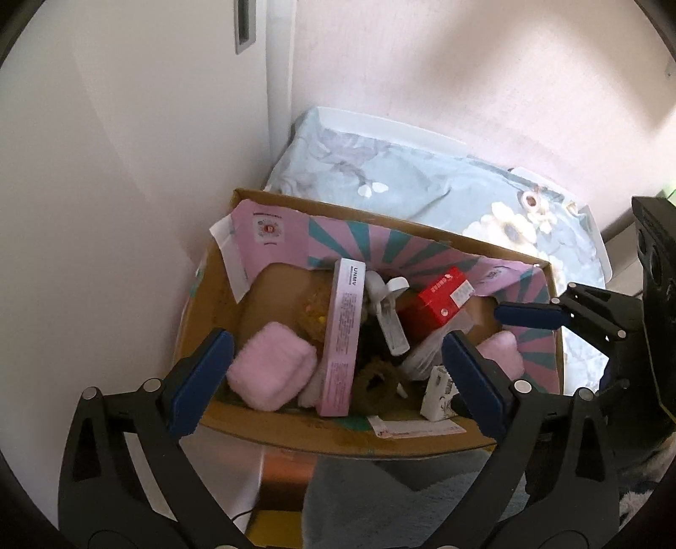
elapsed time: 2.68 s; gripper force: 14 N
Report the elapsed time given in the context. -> The elapsed time is 2.68 s.
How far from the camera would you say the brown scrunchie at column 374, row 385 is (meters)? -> 0.226m.
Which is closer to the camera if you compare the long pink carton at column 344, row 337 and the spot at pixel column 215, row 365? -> The spot at pixel column 215, row 365.
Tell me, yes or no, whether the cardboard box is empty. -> No, it holds several items.
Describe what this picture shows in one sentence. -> An open cardboard box with a pink and teal striped lining holds assorted small items, including fluffy pink cloths and small cartons, with black gripper fingers with blue pads in front of it.
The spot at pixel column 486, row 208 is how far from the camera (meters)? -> 0.400m.
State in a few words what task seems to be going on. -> Handling items in a box
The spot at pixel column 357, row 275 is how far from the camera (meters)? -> 0.236m.
